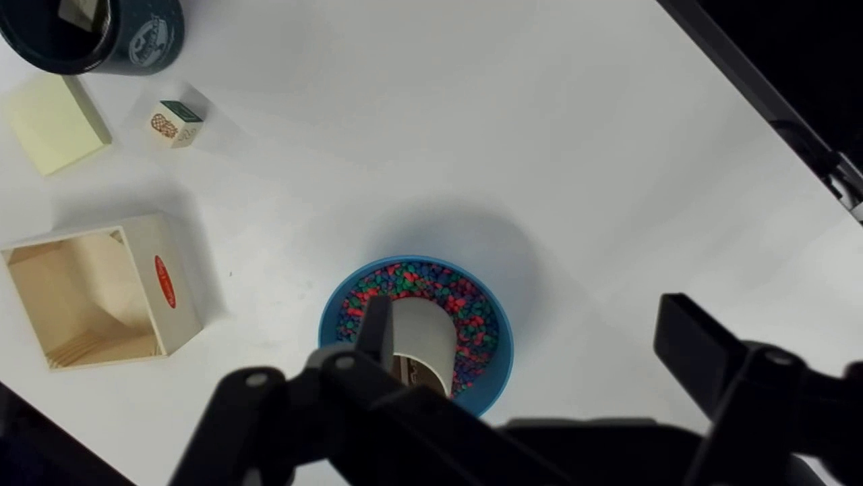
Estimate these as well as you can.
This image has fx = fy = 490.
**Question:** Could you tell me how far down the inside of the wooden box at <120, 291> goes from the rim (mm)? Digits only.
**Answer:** 59

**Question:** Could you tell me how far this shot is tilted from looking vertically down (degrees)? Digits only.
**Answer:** 18

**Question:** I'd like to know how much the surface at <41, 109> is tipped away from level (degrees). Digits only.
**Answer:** 2

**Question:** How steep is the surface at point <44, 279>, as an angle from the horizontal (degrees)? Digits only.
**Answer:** 87

